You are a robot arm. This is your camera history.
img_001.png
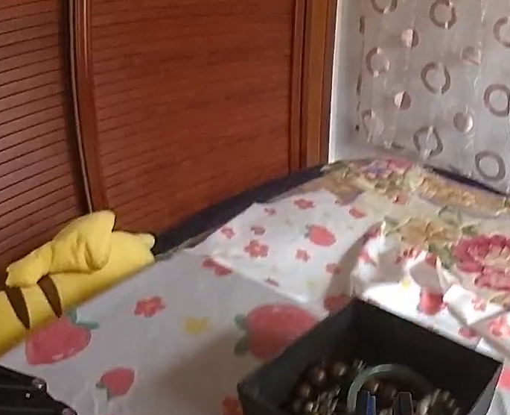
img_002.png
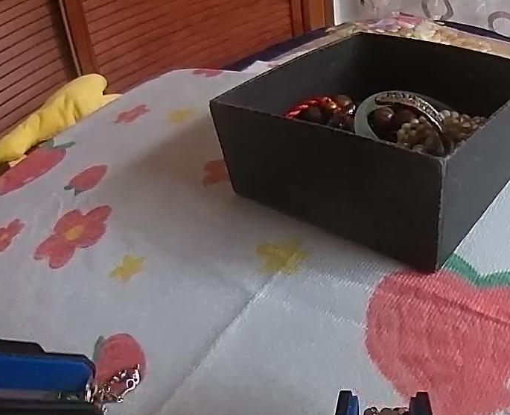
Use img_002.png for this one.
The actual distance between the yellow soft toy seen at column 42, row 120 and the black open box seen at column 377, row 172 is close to 61.7 centimeters.
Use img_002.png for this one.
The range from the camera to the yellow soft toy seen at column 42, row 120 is 64.2 centimeters.
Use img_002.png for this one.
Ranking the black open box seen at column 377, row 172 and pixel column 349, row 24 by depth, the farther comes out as pixel column 349, row 24.
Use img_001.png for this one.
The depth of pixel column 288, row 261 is 97.3 centimeters.
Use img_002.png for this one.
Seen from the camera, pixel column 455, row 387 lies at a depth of 13.6 centimeters.
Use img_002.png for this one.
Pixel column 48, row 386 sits 16.4 centimeters from the camera.
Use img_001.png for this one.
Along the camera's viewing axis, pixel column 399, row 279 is 86.5 centimeters out.
